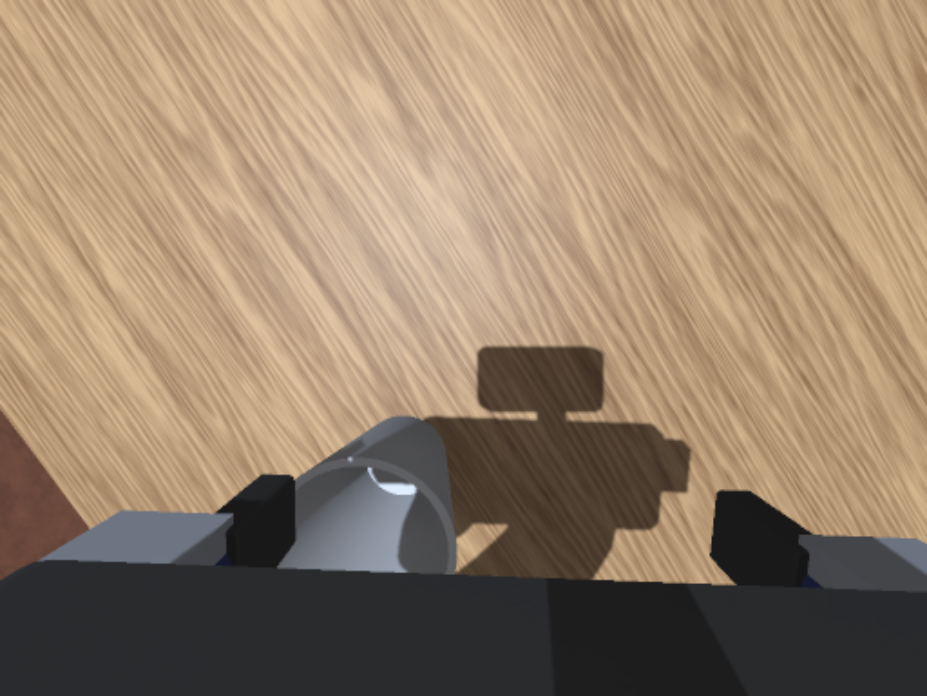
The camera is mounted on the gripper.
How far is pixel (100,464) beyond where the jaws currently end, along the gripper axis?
Along the gripper's pointing direction, pixel (100,464) lies ahead of the fingertips by 0.124 m.
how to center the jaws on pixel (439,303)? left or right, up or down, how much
You point straight at pixel (439,303) after moving 0.025 m left and 0.054 m up.
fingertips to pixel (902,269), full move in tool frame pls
The move that takes the tool tip to pixel (902,269), in its own frame, is 0.215 m right, 0.072 m up and 0.121 m forward.
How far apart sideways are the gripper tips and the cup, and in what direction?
The lateral shift required before the jaws line up with the cup is 0.057 m left.
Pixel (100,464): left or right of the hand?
Pixel (100,464) is positioned to the gripper's left.
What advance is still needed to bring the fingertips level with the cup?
Ignoring sideways offset, the cup is ahead of the fingertips along the gripper's axis by 0.104 m.
